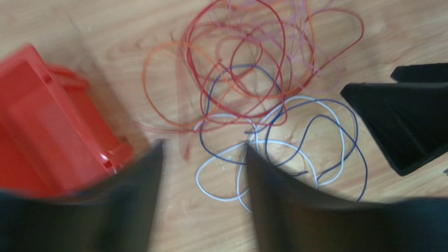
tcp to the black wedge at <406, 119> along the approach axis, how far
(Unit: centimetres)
2.7 cm

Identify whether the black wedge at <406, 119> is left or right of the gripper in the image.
right

